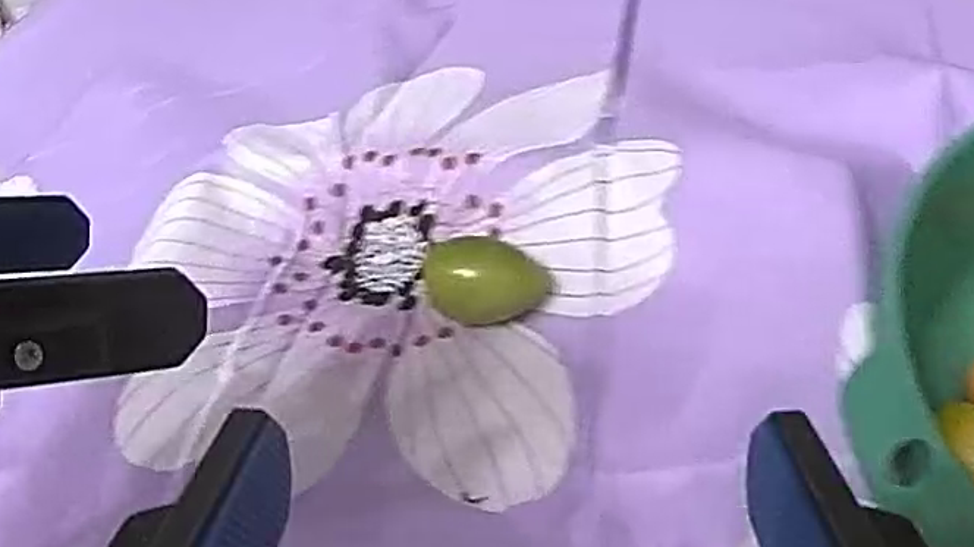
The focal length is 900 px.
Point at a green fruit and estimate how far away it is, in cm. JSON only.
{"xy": [478, 282], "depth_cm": 32.7}
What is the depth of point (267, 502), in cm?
10.6
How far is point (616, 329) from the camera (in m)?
0.315
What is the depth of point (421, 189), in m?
0.369
